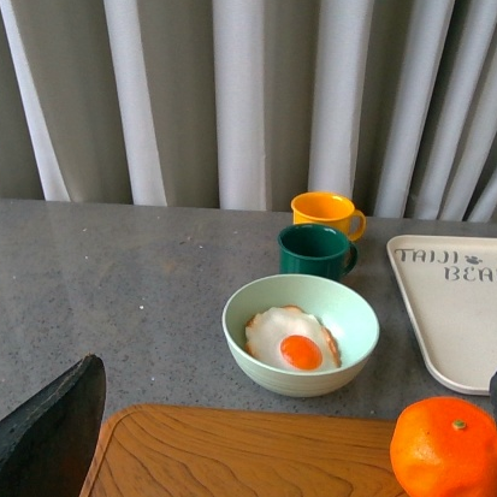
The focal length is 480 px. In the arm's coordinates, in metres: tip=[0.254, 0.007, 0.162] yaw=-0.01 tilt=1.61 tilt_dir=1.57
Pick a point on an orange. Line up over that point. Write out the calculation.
Orange: pixel (450, 459)
Going straight down, the gripper lands: below the image
Gap right in the image ≈ 0.112 m
Gap up in the image ≈ 0.114 m
Image right, in the arm's axes = (cos(yaw), sin(yaw)) = (cos(-0.01), sin(-0.01)) = (1.000, -0.010)
Image up, in the arm's axes = (-sin(yaw), cos(yaw)) = (0.010, 1.000)
Move = gap right * image right + gap up * image up = 0.112 * (1.000, -0.010) + 0.114 * (0.010, 1.000) = (0.113, 0.113) m
Target = tip + move = (0.254, 0.007) + (0.113, 0.113) = (0.367, 0.120) m
Length of the move = sqrt(0.113^2 + 0.113^2) = 0.160 m
Already lined up (within 0.02 m)? 0.160 >= 0.02, so no
